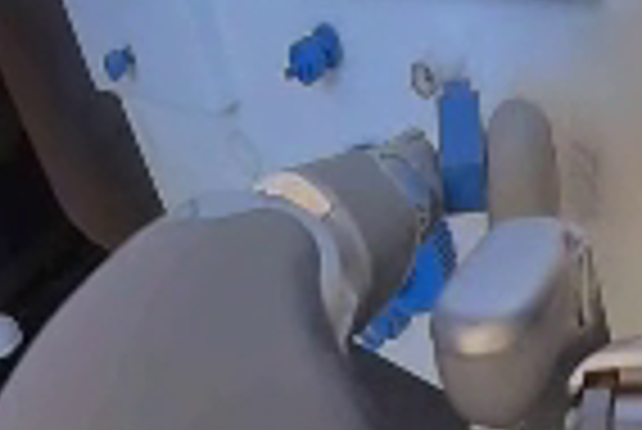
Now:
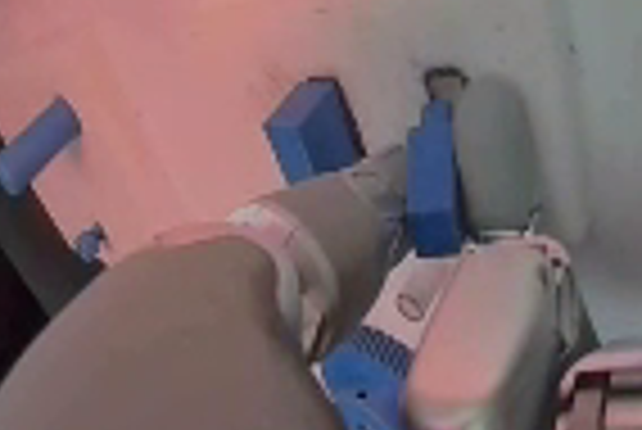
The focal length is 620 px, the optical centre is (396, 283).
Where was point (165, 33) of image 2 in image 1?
out of view
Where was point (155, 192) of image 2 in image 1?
[191, 0]
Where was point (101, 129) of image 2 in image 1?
out of view
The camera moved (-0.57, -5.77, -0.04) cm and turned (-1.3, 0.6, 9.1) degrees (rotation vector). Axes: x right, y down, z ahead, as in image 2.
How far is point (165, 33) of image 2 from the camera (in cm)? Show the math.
Same point in image 1: out of view, so can't triangulate
Depth by eye: about 18.7 cm
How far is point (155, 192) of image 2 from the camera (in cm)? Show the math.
Same point in image 1: (191, 0)
Lens distortion: too large to triangulate
Depth by eye: about 24.5 cm
